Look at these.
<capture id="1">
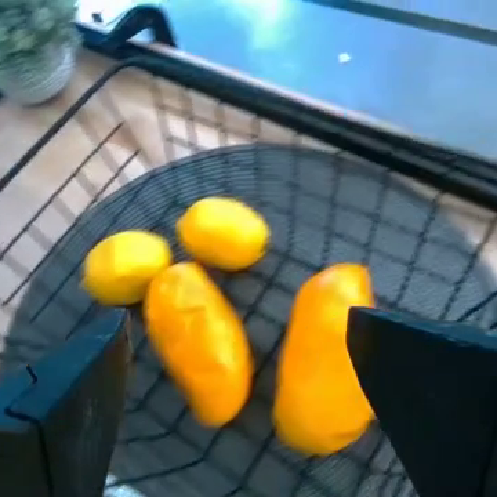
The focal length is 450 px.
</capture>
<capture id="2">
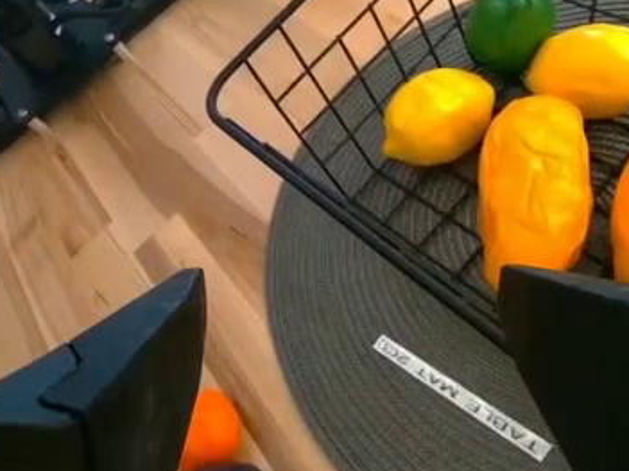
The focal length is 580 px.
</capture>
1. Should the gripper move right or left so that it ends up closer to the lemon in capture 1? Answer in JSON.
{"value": "left"}
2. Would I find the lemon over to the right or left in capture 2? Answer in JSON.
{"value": "right"}
